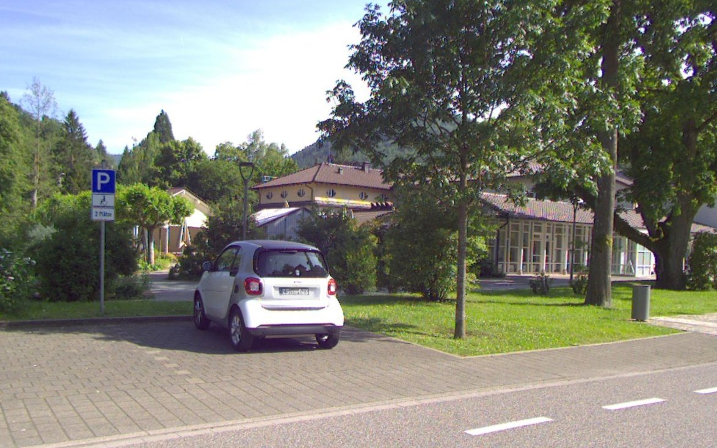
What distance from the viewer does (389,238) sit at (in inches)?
649

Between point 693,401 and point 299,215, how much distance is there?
2419 centimetres

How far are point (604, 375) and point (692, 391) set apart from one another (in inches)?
40.5

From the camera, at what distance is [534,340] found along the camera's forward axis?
10787 millimetres

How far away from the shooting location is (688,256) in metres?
27.6

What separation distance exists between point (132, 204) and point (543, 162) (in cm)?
2774

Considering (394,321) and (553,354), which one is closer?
(553,354)

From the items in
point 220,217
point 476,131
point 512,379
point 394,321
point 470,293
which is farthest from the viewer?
point 220,217

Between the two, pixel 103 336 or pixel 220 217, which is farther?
pixel 220 217

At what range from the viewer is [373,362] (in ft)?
26.4

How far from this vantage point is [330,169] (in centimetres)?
6925

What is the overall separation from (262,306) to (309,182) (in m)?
57.2

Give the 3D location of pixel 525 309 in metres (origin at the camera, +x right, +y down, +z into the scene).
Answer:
(3.85, 1.94, 14.54)

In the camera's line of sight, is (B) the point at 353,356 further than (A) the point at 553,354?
No

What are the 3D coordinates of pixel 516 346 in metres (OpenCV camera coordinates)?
(2.53, 1.91, 10.03)

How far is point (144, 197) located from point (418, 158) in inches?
971

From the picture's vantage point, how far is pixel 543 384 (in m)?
7.57

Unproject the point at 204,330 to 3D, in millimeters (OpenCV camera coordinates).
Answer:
(-2530, 1672, 9582)

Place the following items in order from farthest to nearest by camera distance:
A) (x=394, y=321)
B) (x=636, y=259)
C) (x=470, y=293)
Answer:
(x=636, y=259) → (x=470, y=293) → (x=394, y=321)

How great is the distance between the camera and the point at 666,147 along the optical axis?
2587cm

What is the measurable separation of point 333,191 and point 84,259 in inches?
2158

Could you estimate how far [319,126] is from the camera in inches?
417

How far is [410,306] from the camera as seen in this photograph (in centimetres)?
1388
